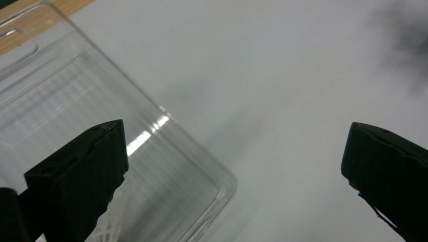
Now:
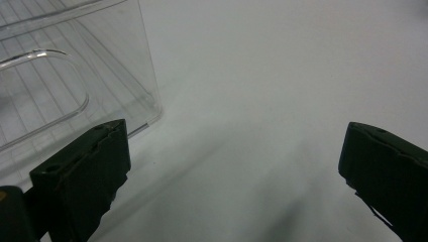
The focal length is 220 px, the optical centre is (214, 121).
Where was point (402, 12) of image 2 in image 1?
[374, 64]
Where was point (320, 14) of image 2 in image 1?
[316, 73]
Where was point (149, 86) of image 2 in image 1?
[210, 165]
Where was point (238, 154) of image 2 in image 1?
[271, 209]
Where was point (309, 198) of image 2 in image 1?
[308, 230]
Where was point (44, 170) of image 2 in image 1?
on the gripper
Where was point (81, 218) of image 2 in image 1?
on the gripper
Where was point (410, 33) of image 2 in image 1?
[376, 89]
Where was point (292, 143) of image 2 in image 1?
[299, 198]
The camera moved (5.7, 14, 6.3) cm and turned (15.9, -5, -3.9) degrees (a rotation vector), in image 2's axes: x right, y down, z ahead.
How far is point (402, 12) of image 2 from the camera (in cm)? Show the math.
Same point in image 1: (374, 64)
Lens distortion: small
Without the rotation = (374, 64) rotated by (-15.9, 5, 3.9) degrees = (402, 137)
Parallax in y = 137 - 12 = 125 px
Pixels from centre = 137 - 121 = 16 px
Depth = (focal length * move down - pixels from centre * move ahead) / parallax = (220 * 14 - 16 * 6.3) / 125 = (3080 - 100.8) / 125 = 2979.2 / 125 = 23.8 cm
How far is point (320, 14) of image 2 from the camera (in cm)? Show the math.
Same point in image 1: (316, 73)
Lens distortion: small
Without the rotation = (316, 73) rotated by (-15.9, 5, 3.9) degrees = (339, 142)
Parallax in y = 142 - 14 = 128 px
Pixels from centre = 142 - 121 = 21 px
Depth = (focal length * move down - pixels from centre * move ahead) / parallax = (220 * 14 - 21 * 6.3) / 128 = (3080 - 132.3) / 128 = 2947.7 / 128 = 23.0 cm
